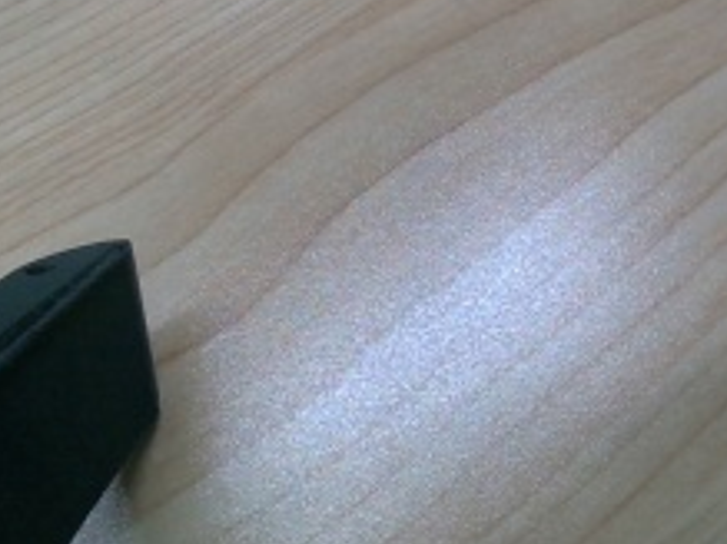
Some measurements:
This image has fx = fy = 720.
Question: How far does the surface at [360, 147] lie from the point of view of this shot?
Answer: 11 cm, roughly.

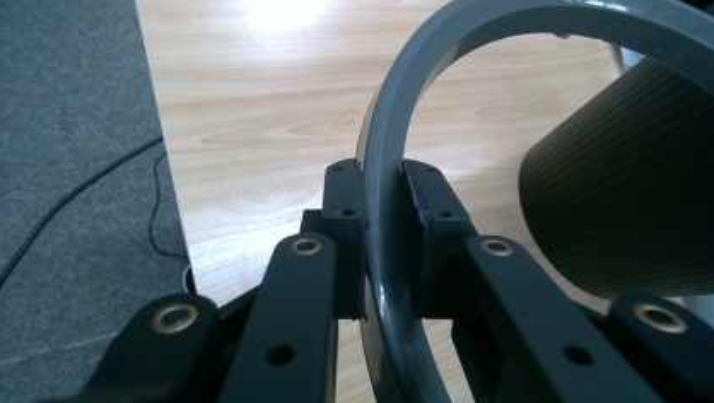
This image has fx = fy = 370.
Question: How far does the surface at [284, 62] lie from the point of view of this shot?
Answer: 36 cm, roughly.

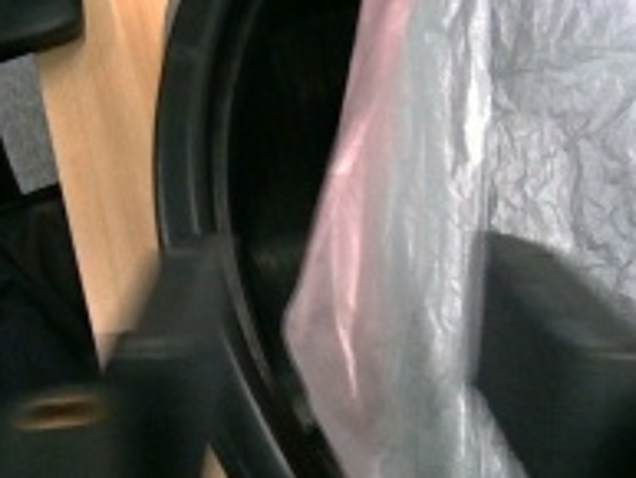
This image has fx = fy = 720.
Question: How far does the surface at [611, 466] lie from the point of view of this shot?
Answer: 8 cm, roughly.

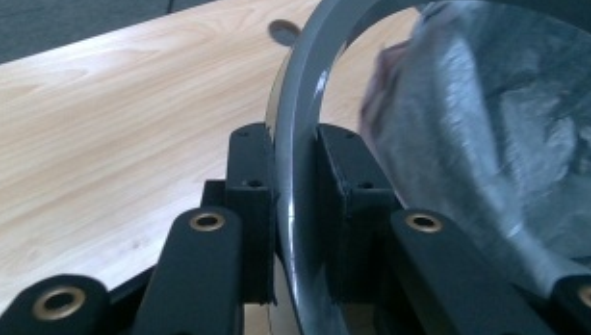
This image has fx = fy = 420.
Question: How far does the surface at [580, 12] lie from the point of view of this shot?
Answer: 19 cm, roughly.

